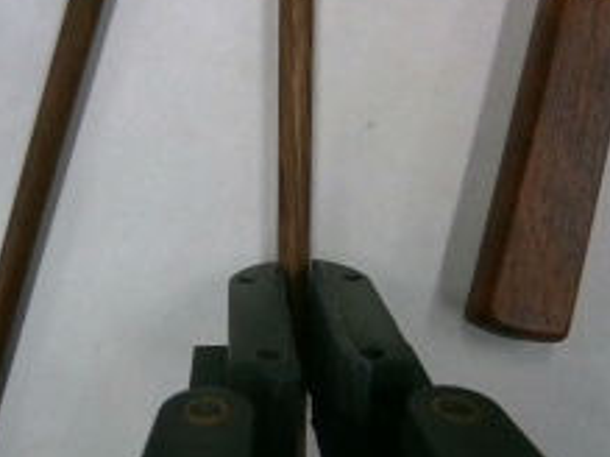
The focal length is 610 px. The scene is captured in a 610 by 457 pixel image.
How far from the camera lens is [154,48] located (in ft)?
0.36

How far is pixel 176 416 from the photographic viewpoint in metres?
0.06

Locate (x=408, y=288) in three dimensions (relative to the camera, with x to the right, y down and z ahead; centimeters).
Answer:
(1.8, 1.1, 11.2)

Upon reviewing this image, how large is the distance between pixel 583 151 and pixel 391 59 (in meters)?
0.04

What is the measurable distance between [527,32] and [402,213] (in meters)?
0.04

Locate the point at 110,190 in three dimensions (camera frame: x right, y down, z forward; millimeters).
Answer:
(-36, -7, 108)

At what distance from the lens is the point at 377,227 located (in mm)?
112

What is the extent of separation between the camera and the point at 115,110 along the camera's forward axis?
109 mm

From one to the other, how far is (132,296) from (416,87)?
0.06 metres

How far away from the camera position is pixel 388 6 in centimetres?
11.3

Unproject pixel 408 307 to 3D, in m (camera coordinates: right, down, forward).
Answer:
(0.018, 0.015, 0.112)

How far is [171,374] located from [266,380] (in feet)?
0.15

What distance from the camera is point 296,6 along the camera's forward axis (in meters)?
0.11

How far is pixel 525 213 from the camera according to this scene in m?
0.10

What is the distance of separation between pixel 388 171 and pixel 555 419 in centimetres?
5.5

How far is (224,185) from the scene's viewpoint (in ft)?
0.36

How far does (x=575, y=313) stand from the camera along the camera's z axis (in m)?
0.11

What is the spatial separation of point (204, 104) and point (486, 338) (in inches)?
2.62
